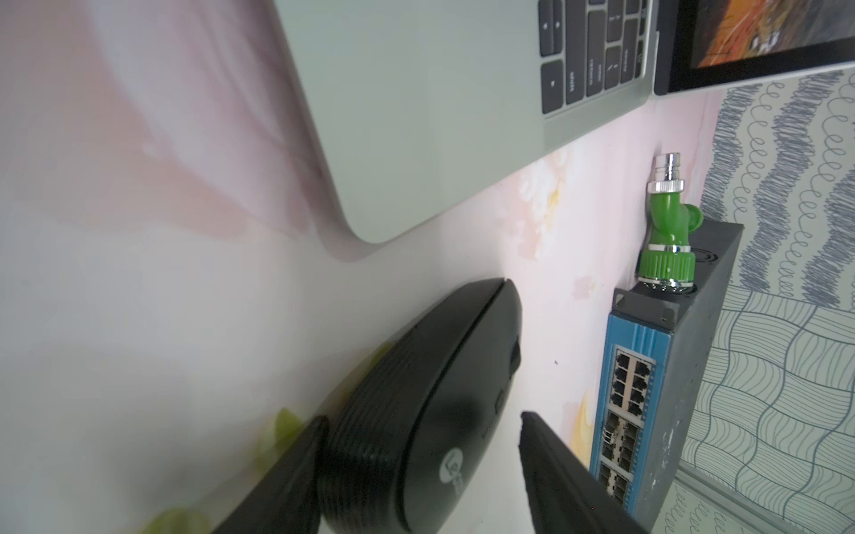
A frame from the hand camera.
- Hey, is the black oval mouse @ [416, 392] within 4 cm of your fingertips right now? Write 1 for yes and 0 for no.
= 1
